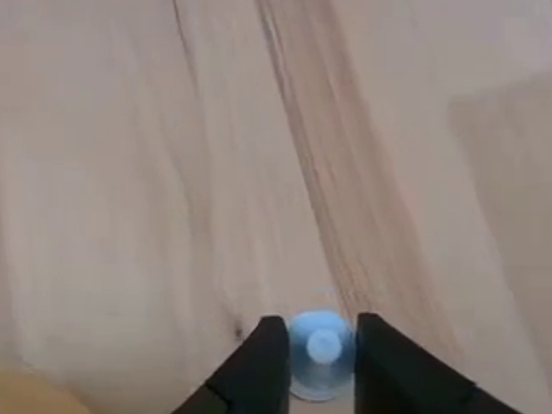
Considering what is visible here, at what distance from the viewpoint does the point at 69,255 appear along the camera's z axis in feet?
0.54

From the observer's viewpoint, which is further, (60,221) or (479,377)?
(60,221)

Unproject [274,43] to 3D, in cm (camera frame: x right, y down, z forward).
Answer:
(-0.1, -5.3, 18.4)

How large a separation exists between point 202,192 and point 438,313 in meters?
0.08

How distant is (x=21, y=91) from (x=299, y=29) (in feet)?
0.31

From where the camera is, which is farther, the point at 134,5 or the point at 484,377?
the point at 134,5

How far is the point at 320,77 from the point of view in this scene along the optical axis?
179 mm

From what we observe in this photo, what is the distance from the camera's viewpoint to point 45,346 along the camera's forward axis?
0.16 metres

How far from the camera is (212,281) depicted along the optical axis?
0.521 ft

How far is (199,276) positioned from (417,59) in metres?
0.10

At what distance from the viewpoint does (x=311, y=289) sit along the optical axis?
0.513 feet

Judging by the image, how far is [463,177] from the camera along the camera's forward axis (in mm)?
165

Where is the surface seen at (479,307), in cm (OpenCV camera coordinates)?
(5.6, 2.8, 15.2)

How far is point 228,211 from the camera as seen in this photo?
0.544ft

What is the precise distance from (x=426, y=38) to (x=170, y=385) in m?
0.13

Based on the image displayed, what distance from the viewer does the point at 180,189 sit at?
16.9 cm

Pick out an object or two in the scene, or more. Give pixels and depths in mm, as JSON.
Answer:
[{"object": "white cap", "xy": [318, 354], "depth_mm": 101}]
